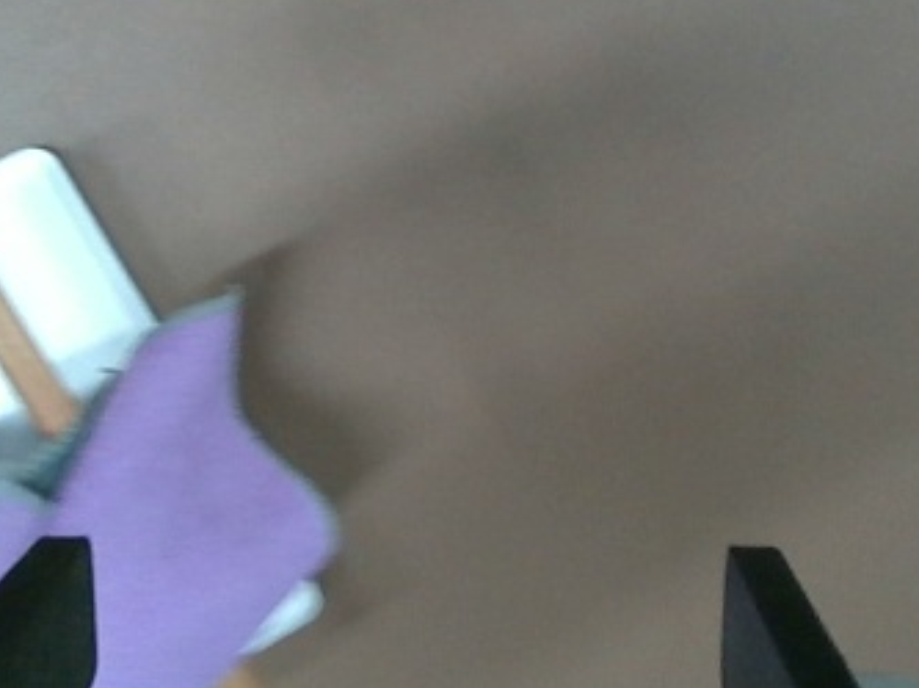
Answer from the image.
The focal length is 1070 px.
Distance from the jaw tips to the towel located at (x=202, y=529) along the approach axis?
about 7.4 inches
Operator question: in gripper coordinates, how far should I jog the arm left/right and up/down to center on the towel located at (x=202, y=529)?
left 3.2 inches, down 2.6 inches
